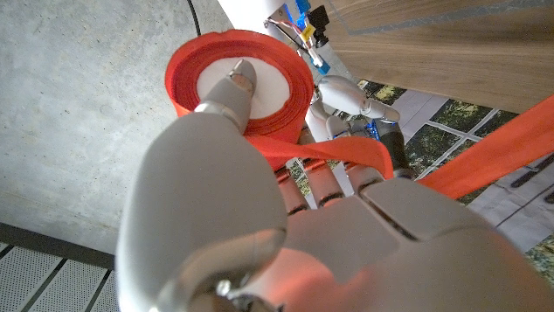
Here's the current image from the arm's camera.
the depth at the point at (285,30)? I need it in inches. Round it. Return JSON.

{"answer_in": 9}

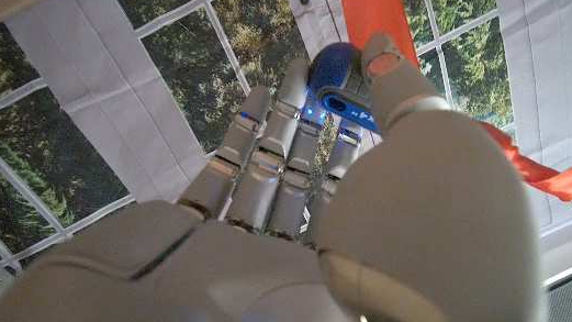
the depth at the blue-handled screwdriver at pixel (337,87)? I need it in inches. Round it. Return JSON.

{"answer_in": 5}

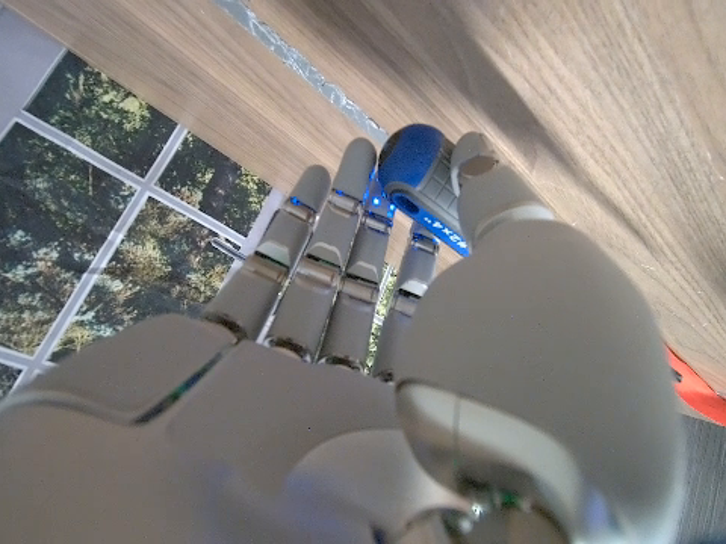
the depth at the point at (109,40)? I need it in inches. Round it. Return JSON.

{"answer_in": 13}

